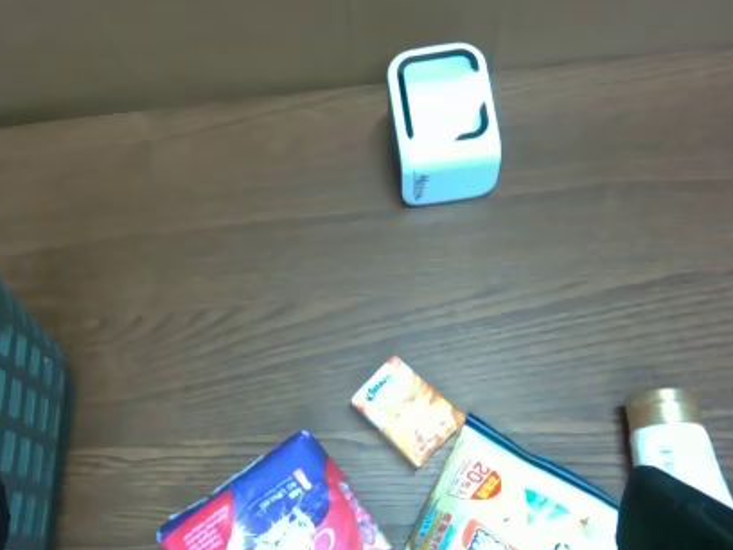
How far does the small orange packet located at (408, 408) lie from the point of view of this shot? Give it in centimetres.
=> 46.1 centimeters or so.
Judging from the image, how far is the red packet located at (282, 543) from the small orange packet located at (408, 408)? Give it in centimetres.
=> My estimate is 13.9 centimeters.
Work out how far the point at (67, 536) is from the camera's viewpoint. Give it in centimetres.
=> About 44.3 centimeters from the camera.
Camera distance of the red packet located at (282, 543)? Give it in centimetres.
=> I'd say 38.9 centimeters.
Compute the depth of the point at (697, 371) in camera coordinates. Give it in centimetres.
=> The depth is 49.9 centimeters.
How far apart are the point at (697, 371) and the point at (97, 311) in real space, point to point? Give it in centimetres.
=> About 52.6 centimeters apart.
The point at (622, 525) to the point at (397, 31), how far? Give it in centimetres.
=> Approximately 58.1 centimeters.
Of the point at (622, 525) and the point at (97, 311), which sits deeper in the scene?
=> The point at (97, 311), I'd say.
